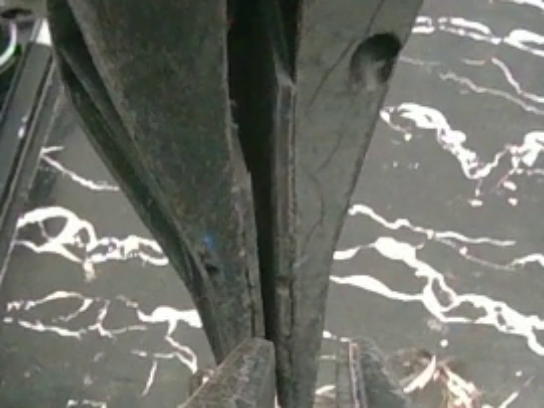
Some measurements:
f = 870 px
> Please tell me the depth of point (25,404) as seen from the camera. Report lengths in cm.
Point (25,404) lies at roughly 36.2 cm from the camera.
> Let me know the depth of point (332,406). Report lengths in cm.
The distance from the camera to point (332,406) is 38.4 cm.
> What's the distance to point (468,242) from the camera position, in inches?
Measured from the camera, point (468,242) is 18.1 in away.
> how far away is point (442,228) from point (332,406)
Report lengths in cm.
A string stretched from point (332,406) to point (442,228) would measure 12.9 cm.
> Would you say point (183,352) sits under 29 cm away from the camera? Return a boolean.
False
